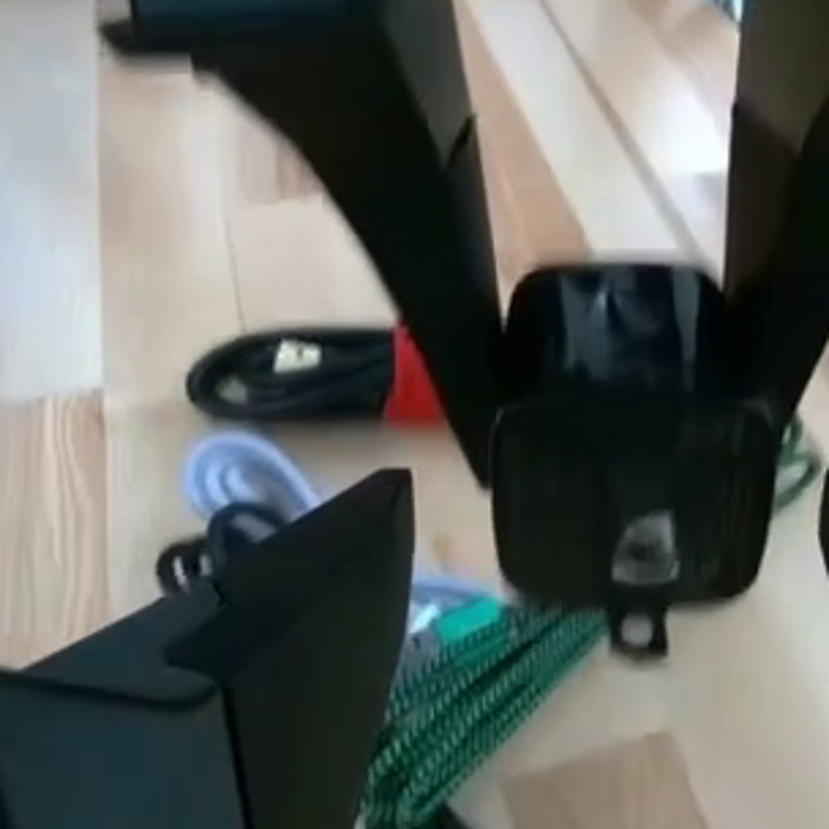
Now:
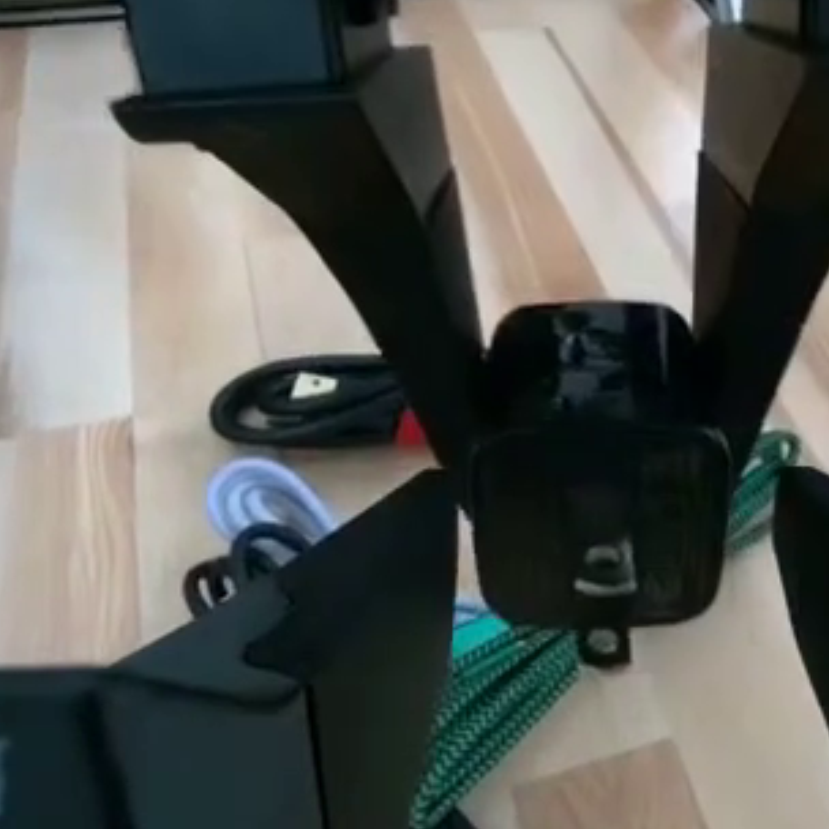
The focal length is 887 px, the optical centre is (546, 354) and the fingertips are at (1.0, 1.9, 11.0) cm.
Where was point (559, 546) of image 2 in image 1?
[590, 524]
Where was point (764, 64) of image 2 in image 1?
out of view
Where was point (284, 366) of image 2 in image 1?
[266, 337]
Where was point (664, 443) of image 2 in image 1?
[704, 413]
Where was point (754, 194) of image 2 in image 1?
[805, 141]
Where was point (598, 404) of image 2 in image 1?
[632, 371]
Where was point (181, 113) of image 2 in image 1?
[180, 34]
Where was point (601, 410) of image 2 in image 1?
[636, 376]
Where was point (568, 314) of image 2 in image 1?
[591, 269]
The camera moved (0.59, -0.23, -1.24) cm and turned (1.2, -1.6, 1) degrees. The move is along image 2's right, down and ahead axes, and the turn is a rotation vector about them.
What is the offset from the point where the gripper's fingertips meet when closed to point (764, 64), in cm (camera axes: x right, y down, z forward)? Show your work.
In image 1: out of view, so can't triangulate
Depth ≈ 10.6 cm
Right of the camera = (x − centre x) × depth / focal length = (764 − 546) × 10.6 / 887 = 2.6 cm
Down from the camera = (y − centre y) × depth / focal length = (64 − 354) × 10.6 / 887 = -3.5 cm
From the fingertips = (right, down, depth) − fingertips = (2.6, -3.5, 10.6) − (1.0, 1.9, 11.0) = (1.6, -5.4, -0.4) cm
Would the fingertips close on that exact spot? no
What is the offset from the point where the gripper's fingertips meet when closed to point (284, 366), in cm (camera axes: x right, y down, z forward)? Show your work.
In image 1: (266, 337)
Lens distortion: small
With the camera's turn undone = (266, 337) rotated by (-1.2, 1.6, -1) degrees = (293, 360)
Shift in x = 293 − 284 = 9 px, too small to triangulate
Depth ≈ 30.4 cm
Right of the camera = (x − centre x) × depth / focal length = (284 − 546) × 30.4 / 887 = -9.0 cm
Down from the camera = (y − centre y) × depth / focal length = (366 − 354) × 30.4 / 887 = 0.4 cm
From the fingertips = (right, down, depth) − fingertips = (-9.0, 0.4, 30.4) − (1.0, 1.9, 11.0) = (-10.0, -1.5, 19.4) cm
Would the fingertips close on that exact spot? no
